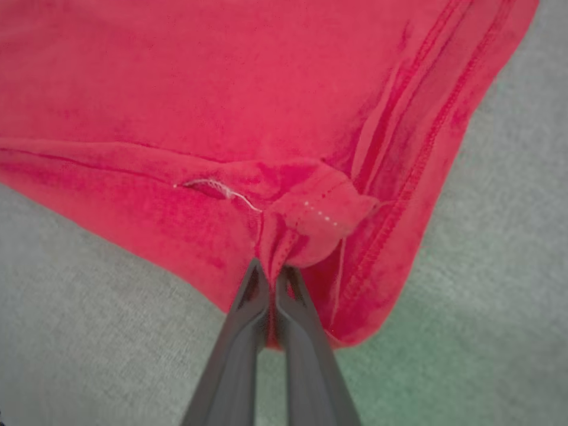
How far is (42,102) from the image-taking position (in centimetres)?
15.4

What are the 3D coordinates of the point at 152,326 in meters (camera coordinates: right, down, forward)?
(-0.062, 0.054, 0.135)

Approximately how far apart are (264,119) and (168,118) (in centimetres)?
4.9

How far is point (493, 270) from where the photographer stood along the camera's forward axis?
130 mm

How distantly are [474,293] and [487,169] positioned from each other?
0.057m

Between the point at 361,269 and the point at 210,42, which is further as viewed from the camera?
the point at 210,42

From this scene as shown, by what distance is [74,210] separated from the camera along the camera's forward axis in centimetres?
14.2

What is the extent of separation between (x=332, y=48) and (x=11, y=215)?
193 mm

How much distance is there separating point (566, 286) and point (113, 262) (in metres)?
0.205

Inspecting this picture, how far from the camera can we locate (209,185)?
13.2 centimetres

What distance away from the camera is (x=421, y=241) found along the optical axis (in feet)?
0.435

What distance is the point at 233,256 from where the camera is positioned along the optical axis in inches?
4.98

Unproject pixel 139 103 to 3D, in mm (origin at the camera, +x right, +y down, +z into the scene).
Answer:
(-75, -57, 146)

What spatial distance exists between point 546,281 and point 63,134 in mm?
241

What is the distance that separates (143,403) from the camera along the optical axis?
0.132 meters

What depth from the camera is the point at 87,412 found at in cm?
13.5

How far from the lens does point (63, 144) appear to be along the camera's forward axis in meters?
0.141

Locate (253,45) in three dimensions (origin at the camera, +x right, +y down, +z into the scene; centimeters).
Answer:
(-1.5, -8.3, 14.3)

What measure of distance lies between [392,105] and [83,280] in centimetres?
16.9
